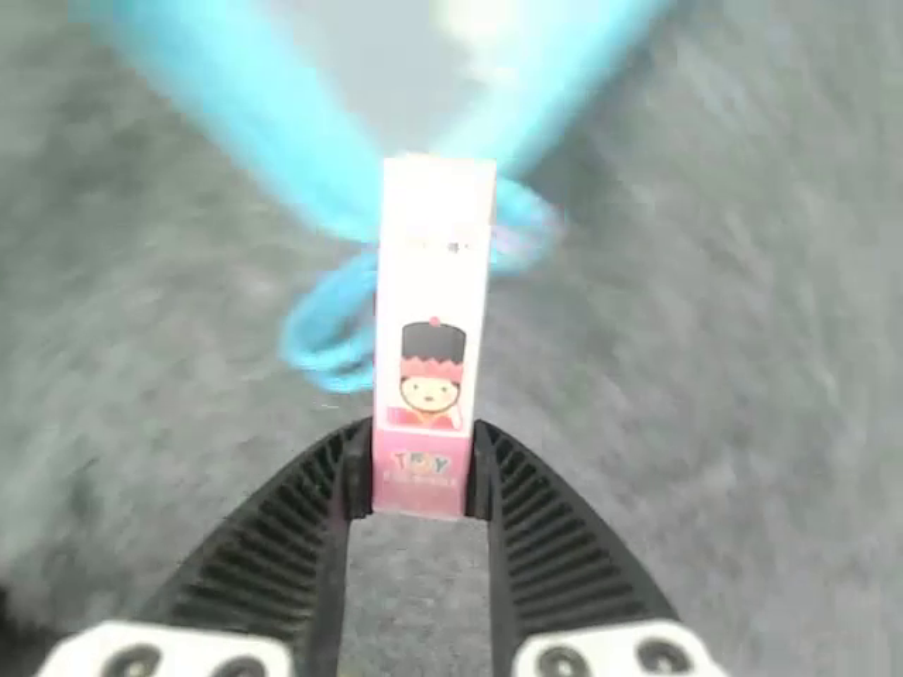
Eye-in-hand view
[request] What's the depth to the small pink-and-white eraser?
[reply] Around 11.0 centimeters.
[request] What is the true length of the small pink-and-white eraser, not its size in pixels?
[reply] Around 6.7 centimeters.
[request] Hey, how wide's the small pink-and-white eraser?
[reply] Around 1.9 centimeters.
